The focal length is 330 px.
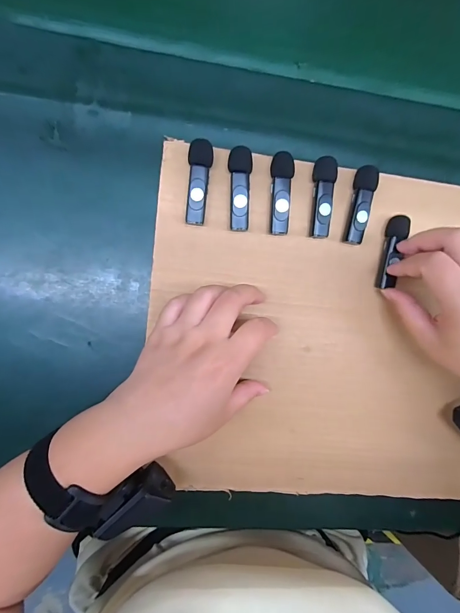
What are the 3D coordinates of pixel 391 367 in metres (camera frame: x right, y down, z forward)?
(0.152, 0.059, 0.313)

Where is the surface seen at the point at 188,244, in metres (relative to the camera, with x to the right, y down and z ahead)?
(-0.035, -0.051, 0.284)

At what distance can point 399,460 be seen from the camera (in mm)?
323

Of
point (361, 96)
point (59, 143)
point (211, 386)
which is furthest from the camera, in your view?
point (361, 96)

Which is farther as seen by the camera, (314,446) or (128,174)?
(314,446)

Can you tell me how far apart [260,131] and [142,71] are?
0.348ft

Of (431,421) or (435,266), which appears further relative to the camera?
(431,421)

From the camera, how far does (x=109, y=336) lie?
0.286 metres

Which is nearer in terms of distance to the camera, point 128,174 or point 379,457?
point 128,174

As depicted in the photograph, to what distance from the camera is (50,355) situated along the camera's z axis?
0.282m

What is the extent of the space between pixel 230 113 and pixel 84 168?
130 mm

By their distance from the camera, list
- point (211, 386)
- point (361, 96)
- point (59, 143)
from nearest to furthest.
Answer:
point (211, 386), point (59, 143), point (361, 96)

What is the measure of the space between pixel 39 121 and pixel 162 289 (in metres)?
0.161

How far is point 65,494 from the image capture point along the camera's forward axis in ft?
0.698

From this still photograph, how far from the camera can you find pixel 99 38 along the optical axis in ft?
0.893

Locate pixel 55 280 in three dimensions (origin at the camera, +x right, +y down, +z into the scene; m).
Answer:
(-0.145, -0.021, 0.276)

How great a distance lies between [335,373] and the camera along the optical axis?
1.013 feet

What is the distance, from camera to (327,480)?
0.312 m

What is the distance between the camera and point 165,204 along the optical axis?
282 millimetres

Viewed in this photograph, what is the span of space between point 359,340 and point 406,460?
0.439 ft

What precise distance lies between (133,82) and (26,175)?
0.375 ft

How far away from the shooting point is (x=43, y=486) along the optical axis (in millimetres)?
216

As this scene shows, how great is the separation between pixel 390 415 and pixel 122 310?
0.884 feet
